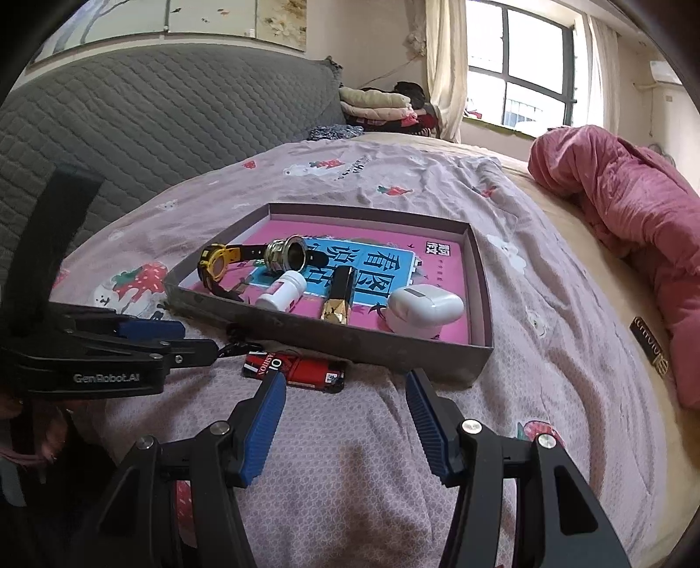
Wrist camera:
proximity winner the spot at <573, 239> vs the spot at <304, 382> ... the spot at <304, 382>
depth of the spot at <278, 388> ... 11.0cm
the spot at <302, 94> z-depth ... 110.3cm
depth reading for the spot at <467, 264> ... 27.9cm
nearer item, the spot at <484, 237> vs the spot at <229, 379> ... the spot at <229, 379>
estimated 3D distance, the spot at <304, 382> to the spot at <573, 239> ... 60.9cm
